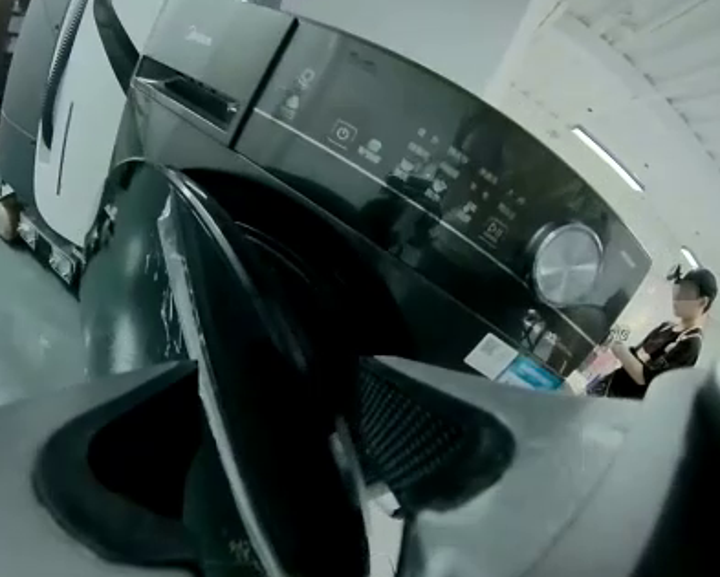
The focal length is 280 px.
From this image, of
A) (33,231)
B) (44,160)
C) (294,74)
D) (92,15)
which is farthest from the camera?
(33,231)

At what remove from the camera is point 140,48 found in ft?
0.913

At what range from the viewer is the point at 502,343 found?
0.239 meters

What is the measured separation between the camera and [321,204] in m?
0.210

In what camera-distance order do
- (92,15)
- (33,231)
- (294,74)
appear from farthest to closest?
1. (33,231)
2. (92,15)
3. (294,74)

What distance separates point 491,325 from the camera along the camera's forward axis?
0.234m

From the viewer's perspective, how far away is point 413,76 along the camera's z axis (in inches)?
6.63

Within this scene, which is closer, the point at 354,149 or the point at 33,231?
the point at 354,149

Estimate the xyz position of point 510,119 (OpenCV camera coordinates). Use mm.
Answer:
(115, -112, 175)

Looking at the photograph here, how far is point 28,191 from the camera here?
0.356 m

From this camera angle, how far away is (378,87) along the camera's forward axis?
17.3 centimetres

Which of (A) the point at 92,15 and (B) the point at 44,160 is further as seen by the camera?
(B) the point at 44,160

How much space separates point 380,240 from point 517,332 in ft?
0.455

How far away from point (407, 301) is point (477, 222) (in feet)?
0.262

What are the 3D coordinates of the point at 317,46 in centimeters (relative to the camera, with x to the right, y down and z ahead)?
(-2.1, -18.6, 16.4)

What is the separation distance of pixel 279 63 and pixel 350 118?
0.259 feet

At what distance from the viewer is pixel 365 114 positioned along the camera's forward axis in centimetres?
18.2

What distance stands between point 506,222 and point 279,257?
185mm

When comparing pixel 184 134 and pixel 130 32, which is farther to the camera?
pixel 130 32

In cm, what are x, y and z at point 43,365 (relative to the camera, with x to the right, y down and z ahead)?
(-86.5, 29.6, 47.8)

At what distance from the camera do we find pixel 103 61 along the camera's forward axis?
25.9 cm

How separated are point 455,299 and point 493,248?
0.048 meters

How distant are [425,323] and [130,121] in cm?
39.1
